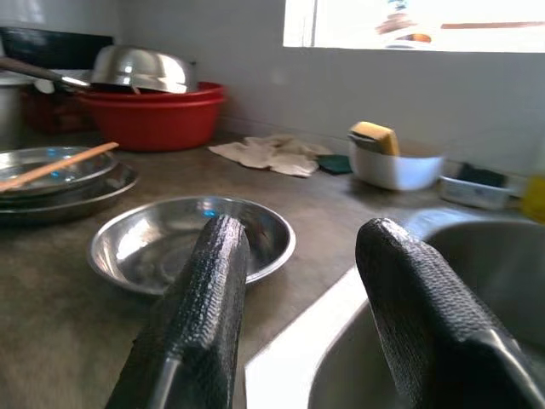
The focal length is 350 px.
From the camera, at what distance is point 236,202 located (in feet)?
1.16

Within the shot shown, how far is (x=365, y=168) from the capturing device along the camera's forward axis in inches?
19.73

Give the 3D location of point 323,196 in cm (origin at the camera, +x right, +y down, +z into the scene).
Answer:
(6.9, -0.6, 47.7)

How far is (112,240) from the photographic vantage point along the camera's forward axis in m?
0.29

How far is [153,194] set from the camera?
452 mm

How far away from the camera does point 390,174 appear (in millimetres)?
477

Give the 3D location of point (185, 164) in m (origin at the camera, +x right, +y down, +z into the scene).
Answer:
(-0.150, -0.061, 0.588)

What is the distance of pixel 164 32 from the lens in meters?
0.89

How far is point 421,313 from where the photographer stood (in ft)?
0.21

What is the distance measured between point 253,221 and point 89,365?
18.1cm

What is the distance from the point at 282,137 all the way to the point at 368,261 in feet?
2.11

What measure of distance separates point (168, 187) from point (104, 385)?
316mm

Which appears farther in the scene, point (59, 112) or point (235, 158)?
point (59, 112)

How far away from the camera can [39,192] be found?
32.8 centimetres

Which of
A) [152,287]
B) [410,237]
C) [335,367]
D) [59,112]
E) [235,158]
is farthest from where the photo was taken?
[59,112]

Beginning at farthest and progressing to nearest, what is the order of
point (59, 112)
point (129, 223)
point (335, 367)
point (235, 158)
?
1. point (59, 112)
2. point (235, 158)
3. point (129, 223)
4. point (335, 367)

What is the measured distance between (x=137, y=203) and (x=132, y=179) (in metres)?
0.03

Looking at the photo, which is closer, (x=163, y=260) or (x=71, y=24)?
(x=163, y=260)

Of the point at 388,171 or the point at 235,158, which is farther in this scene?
the point at 235,158

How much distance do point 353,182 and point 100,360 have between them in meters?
0.42

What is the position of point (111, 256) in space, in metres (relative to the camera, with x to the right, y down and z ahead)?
(-0.131, 0.045, 0.276)

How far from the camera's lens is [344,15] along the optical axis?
0.78m

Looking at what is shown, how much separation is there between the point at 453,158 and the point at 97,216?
0.51m
